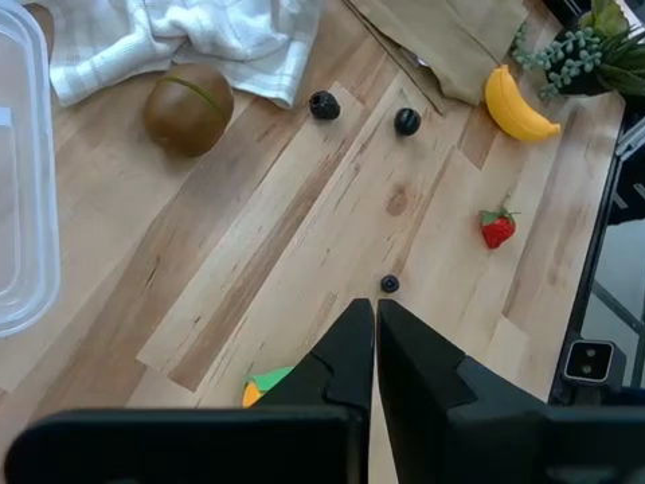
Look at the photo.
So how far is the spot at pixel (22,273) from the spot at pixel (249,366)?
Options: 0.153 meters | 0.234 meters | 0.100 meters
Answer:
0.153 meters
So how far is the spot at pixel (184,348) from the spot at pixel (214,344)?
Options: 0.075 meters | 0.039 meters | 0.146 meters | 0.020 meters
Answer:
0.020 meters
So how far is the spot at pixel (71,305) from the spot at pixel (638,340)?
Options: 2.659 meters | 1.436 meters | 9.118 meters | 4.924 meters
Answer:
2.659 meters
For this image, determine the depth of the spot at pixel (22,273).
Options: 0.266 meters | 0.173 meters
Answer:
0.266 meters
